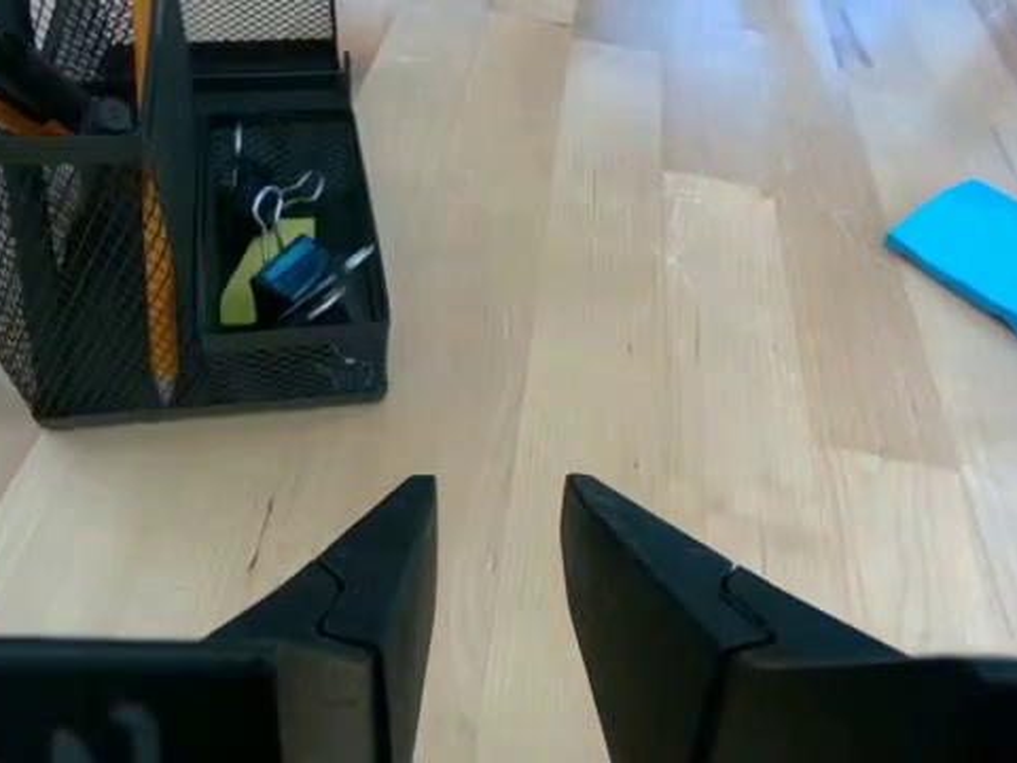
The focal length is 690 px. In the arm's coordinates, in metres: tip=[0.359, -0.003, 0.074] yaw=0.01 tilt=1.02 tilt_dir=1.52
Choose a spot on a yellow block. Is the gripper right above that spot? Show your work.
Yellow block: at (240, 302)
Where the gripper would land: (430, 662)
Error right in the image ≈ -0.060 m
Error up in the image ≈ 0.096 m
Image right, in the arm's axes = (cos(yaw), sin(yaw)) = (cos(0.01), sin(0.01)) = (1.000, 0.010)
Image up, in the arm's axes = (-sin(yaw), cos(yaw)) = (-0.010, 1.000)
Move = error right × image right + error up × image up = -0.060 × (1.000, 0.010) + 0.096 × (-0.010, 1.000) = (-0.061, 0.095) m
Target = tip + move = (0.359, -0.003) + (-0.061, 0.095) = (0.298, 0.092) m
Length of the move = √((-0.061)² + 0.095²) = 0.113 m
Lined up (within 0.02 m)? 0.113 ≥ 0.02, so no
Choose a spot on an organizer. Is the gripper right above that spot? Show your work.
Organizer: at (56, 253)
Where the gripper would land: (430, 662)
Error right in the image ≈ -0.092 m
Error up in the image ≈ 0.068 m
Image right, in the arm's axes = (cos(yaw), sin(yaw)) = (cos(0.01), sin(0.01)) = (1.000, 0.010)
Image up, in the arm's axes = (-sin(yaw), cos(yaw)) = (-0.010, 1.000)
Move = error right × image right + error up × image up = -0.092 × (1.000, 0.010) + 0.068 × (-0.010, 1.000) = (-0.093, 0.067) m
Target = tip + move = (0.359, -0.003) + (-0.093, 0.067) = (0.266, 0.064) m
Length of the move = √((-0.093)² + 0.067²) = 0.115 m
Lined up (within 0.02 m)? 0.115 ≥ 0.02, so no
